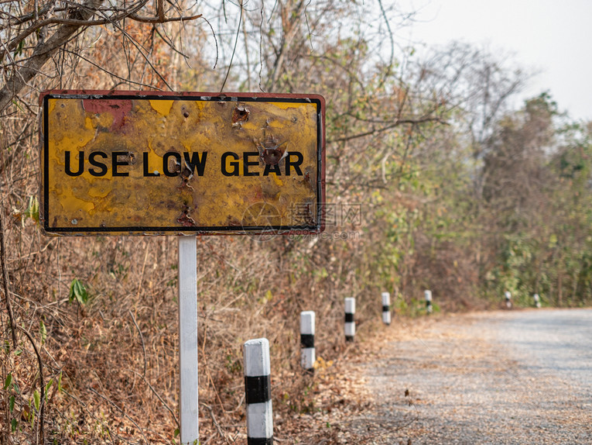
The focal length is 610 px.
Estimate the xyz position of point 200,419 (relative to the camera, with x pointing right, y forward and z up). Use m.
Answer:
(-0.86, 5.51, -1.77)

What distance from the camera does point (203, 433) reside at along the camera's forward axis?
16.8 ft

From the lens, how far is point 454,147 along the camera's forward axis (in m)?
21.3

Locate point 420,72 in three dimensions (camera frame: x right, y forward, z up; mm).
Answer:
(2146, 10509, 2579)

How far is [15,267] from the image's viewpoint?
4809mm

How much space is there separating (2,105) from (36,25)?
1.92 ft

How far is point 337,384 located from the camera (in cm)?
739

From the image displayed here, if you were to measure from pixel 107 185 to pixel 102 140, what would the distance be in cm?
24

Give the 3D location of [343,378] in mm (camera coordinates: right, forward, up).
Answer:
(610, 7756, -1979)

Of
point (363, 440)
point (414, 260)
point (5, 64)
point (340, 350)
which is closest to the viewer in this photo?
point (5, 64)

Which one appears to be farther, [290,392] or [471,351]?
[471,351]

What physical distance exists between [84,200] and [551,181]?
27741 millimetres

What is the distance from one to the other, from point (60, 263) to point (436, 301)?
1538 cm

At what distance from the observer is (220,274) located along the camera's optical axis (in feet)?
23.1

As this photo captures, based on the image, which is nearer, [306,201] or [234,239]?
[306,201]

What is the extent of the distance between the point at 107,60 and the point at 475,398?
511 cm

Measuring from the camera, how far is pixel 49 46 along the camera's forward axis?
3757mm

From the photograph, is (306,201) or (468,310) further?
(468,310)

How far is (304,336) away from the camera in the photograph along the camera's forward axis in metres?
7.14

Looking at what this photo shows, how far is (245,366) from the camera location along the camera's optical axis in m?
3.80

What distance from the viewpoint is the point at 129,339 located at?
5387 mm

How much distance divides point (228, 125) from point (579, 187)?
2803cm

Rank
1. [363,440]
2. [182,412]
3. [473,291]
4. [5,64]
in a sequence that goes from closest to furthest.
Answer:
1. [182,412]
2. [5,64]
3. [363,440]
4. [473,291]
